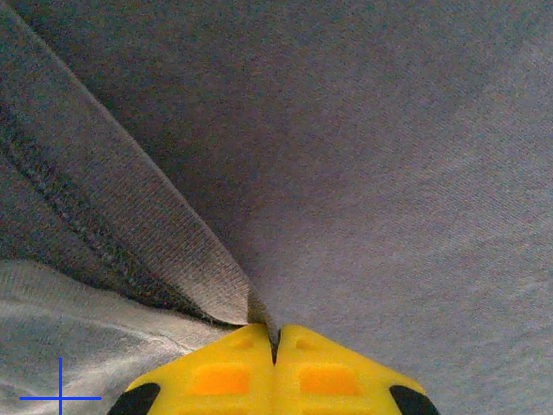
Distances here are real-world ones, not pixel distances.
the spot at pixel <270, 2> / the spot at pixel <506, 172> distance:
9.9cm
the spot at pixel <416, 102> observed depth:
11.4cm
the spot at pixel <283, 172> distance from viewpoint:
11.3cm
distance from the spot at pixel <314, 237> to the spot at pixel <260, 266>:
2.0cm
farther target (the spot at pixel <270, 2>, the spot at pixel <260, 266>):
The spot at pixel <260, 266>
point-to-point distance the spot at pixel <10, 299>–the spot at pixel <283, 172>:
8.4cm
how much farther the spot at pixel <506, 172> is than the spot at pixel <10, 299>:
3.1cm
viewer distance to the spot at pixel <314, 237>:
12.4cm
